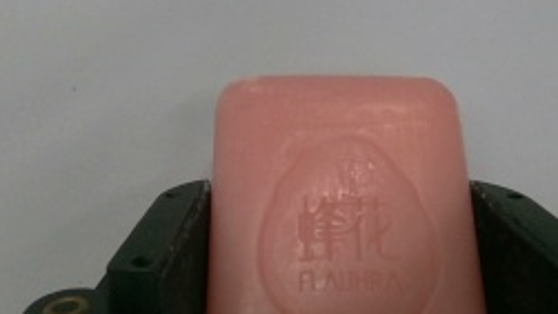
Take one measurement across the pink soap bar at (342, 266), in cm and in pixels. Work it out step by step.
Physical size ≈ 4.6 cm
Edges: (212, 266), (476, 266)
Size in pixels = 476 - 212 = 264 px
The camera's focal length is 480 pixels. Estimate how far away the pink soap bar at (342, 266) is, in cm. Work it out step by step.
Distance from the camera = focal length × physical size / size in pixels = 480 × 4.6 / 264 = 8.4 cm
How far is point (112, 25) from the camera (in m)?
0.136
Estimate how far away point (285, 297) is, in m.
0.080
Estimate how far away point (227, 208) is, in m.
0.086
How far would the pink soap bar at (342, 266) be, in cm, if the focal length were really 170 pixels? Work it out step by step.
Distance from the camera = focal length × physical size / size in pixels = 170 × 4.6 / 264 = 3.0 cm
